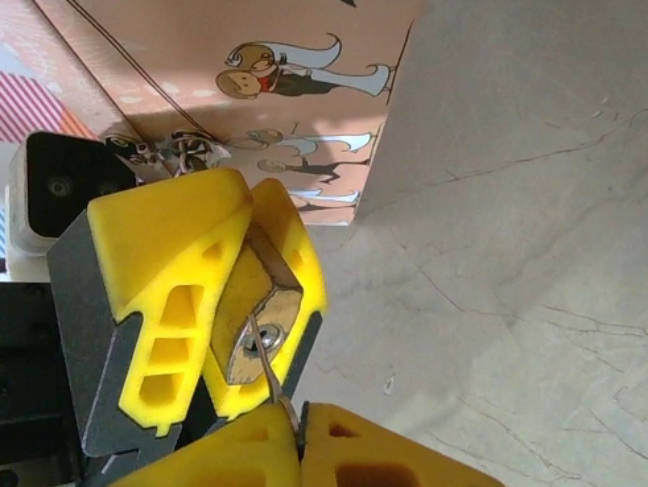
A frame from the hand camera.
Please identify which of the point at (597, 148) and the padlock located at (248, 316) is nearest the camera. padlock located at (248, 316)
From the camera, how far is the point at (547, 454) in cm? 15.5
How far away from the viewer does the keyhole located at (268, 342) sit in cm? 11.9
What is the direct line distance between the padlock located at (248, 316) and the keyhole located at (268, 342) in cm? 1.2
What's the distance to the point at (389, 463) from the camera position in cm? 7.1
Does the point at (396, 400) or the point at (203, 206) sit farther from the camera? point at (396, 400)
